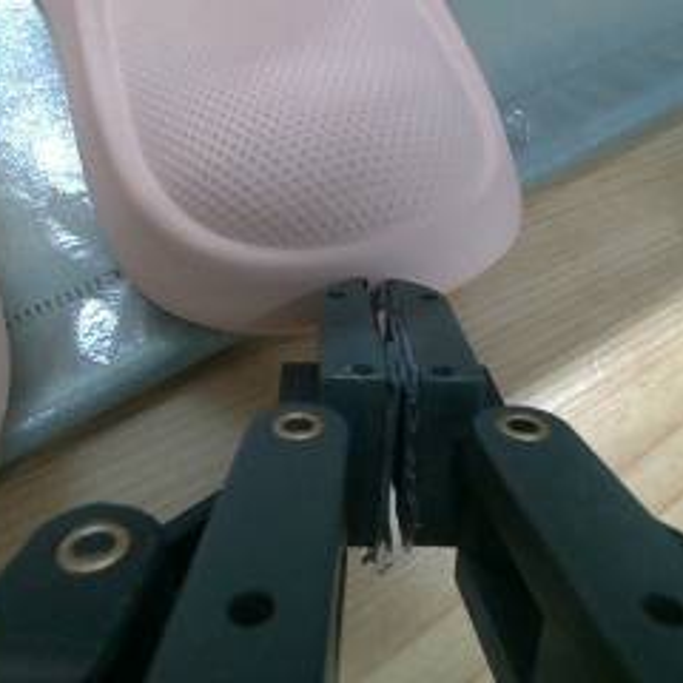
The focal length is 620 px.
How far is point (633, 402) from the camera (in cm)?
13.8
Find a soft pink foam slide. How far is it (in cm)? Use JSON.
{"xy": [297, 152], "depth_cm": 11.5}
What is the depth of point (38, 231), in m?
0.145
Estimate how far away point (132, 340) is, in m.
0.131
